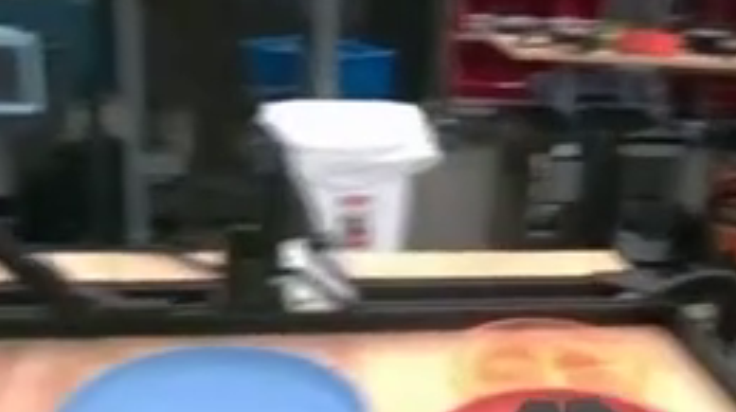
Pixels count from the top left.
camera to the spot at (507, 373) distance pls -> around 0.68 metres
Please tell me the depth of the spot at (362, 143) as seen from the camera. -> around 2.22 metres
For this image, is the camera closer to the spot at (117, 370) or not, when compared with the spot at (63, 24)? (Y/N) -> Y
What distance separates the spot at (328, 132) from the camera? -> around 2.23 metres
Checking: how far is the spot at (456, 404) from my camera right now? -> around 0.63 metres
